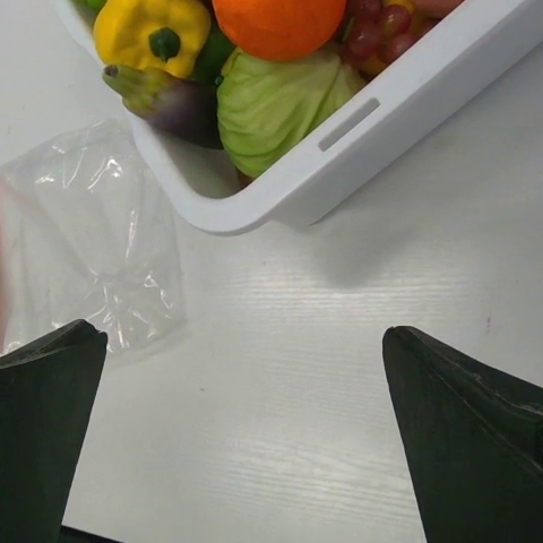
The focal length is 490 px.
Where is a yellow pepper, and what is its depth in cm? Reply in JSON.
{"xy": [152, 33], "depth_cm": 31.8}
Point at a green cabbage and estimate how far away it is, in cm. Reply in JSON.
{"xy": [278, 96], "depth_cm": 28.5}
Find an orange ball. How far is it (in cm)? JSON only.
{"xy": [278, 28], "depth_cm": 24.3}
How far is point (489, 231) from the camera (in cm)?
35.3
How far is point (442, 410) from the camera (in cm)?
10.4
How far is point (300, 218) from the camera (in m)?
0.383
